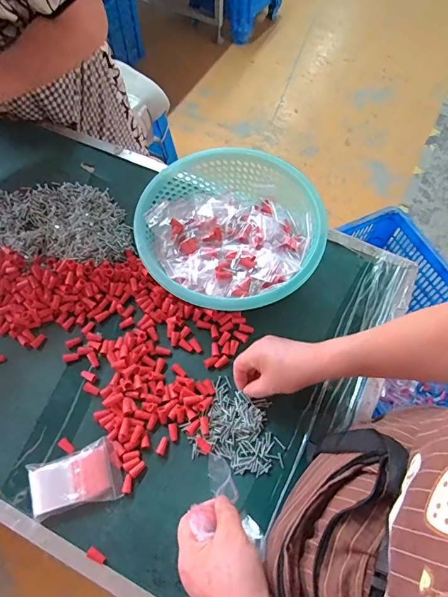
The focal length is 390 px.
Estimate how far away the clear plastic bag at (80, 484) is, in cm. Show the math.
Edge pixels: (30, 492), (119, 466)
Real size ≈ 12.1 cm
Size in the image = sqrt((119 - 30)^2 + (492 - 466)^2) = 93 px
Distance = focal length * real size / size in the image = 390 * 12.1 / 93 = 50.7 cm
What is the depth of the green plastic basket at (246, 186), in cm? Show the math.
Edge pixels: (133, 229), (328, 229)
Real size ≈ 30.4 cm
Size in the image = 328 - 133 = 195 px
Distance = focal length * real size / size in the image = 390 * 30.4 / 195 = 60.8 cm
